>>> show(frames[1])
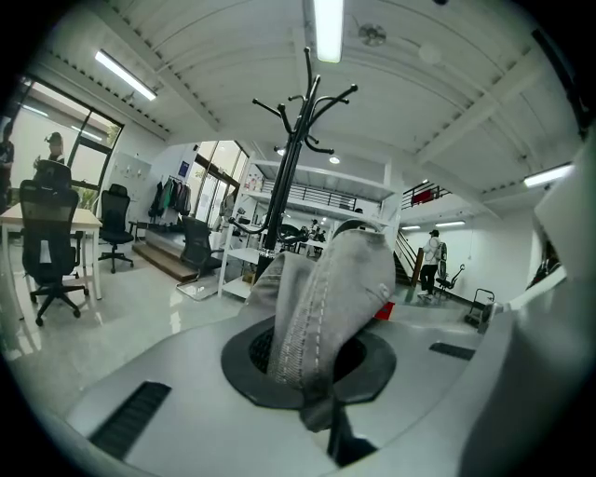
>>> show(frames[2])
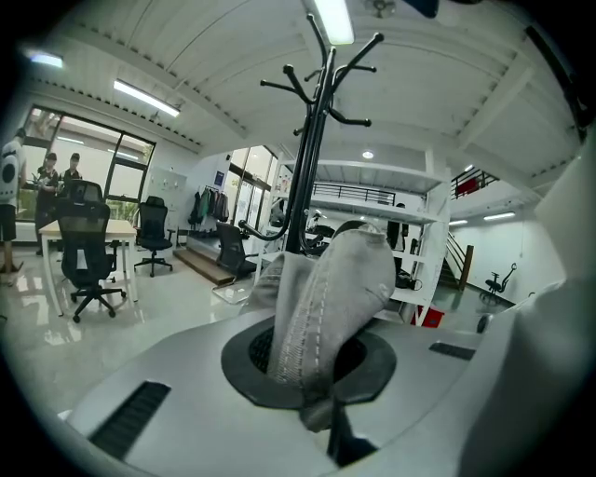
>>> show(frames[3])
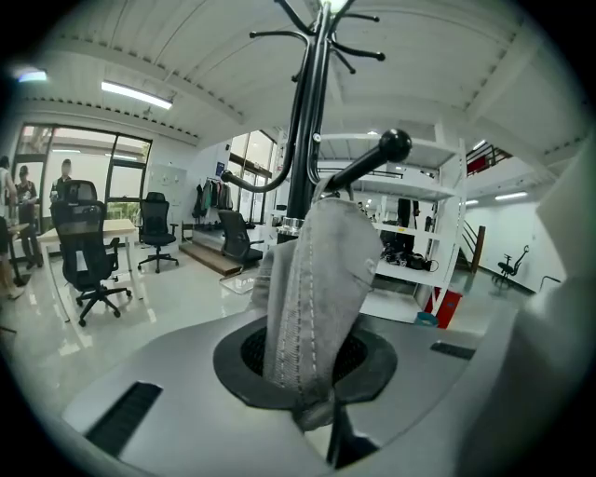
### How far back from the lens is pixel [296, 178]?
Around 0.17m.

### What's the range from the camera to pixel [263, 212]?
Around 6.05m.

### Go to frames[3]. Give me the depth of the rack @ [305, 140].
Around 0.16m.

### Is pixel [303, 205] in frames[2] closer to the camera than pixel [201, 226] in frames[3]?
Yes.

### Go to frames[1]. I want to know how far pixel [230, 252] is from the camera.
Around 1.65m.

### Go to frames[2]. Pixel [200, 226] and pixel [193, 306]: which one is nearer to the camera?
Pixel [193, 306].

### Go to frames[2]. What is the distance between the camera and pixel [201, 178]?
Around 3.40m.

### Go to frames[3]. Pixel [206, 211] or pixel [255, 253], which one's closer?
Pixel [255, 253].

